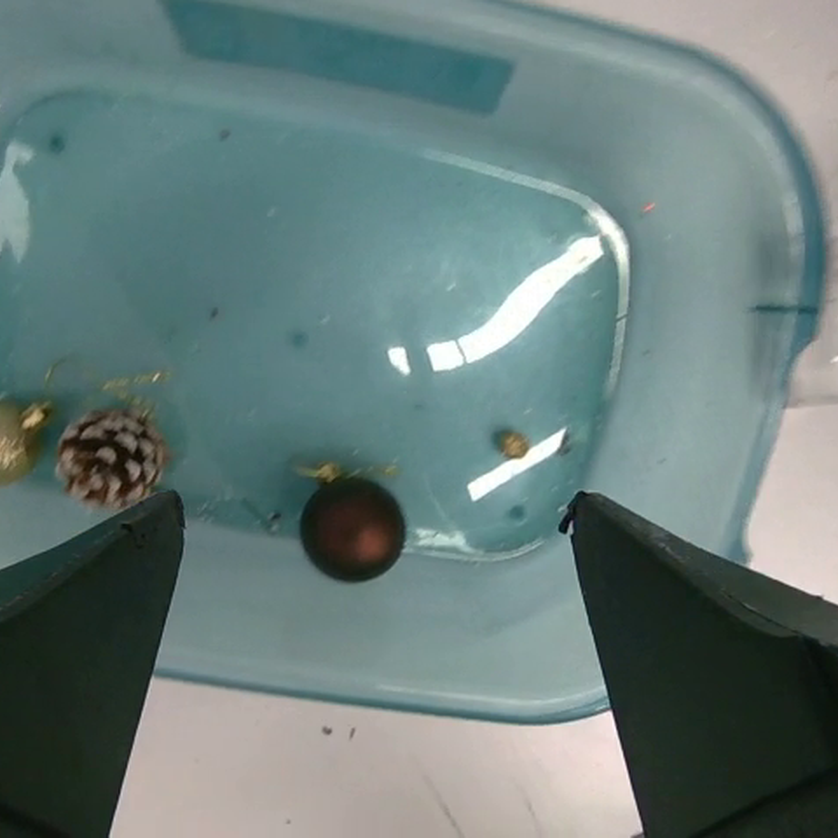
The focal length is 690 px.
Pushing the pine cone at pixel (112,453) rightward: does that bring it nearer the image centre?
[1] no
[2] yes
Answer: [2] yes
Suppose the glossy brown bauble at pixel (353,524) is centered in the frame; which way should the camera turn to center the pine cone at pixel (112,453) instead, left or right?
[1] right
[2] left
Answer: [2] left
